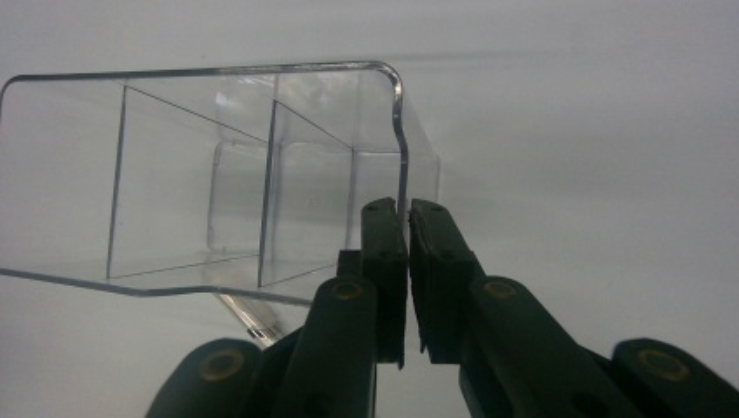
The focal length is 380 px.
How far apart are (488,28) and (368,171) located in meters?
0.089

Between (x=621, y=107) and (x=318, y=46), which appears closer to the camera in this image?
(x=621, y=107)

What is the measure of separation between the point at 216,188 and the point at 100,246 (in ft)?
0.311

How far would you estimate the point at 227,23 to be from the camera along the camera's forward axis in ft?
0.721

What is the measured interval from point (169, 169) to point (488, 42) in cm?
18.5

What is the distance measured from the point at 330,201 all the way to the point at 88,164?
17.0 cm

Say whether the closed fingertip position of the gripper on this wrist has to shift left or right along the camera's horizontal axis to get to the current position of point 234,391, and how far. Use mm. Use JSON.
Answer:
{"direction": "left", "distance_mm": 27}

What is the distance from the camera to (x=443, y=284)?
76 millimetres

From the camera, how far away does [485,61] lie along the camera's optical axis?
0.180 metres

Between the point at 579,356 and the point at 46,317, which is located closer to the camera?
the point at 579,356

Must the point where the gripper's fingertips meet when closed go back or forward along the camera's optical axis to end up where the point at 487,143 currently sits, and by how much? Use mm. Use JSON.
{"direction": "forward", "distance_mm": 65}

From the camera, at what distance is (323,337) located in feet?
0.198

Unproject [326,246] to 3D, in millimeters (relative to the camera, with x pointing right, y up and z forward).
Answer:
(-21, -19, 192)

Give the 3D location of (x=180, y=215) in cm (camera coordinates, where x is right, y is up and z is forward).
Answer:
(-10.7, -0.4, 21.4)

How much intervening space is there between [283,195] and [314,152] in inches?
1.11

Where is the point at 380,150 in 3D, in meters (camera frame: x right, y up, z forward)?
(0.006, 0.029, 0.190)

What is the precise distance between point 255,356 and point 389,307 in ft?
0.097

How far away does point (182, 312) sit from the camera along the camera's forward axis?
219mm

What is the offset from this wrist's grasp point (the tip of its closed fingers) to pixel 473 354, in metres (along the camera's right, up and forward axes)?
(0.010, -0.020, -0.044)

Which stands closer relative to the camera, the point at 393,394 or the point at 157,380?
the point at 393,394

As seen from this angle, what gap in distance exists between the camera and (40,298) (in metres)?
0.248

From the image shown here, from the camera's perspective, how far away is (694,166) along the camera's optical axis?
0.156m

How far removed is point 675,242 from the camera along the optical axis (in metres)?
0.157

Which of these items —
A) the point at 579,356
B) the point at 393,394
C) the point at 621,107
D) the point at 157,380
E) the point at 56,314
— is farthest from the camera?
the point at 56,314

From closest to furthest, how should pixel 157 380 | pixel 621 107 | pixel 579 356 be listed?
pixel 579 356, pixel 621 107, pixel 157 380

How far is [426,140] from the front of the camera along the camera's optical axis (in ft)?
0.590

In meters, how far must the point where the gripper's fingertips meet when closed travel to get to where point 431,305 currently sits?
0.038
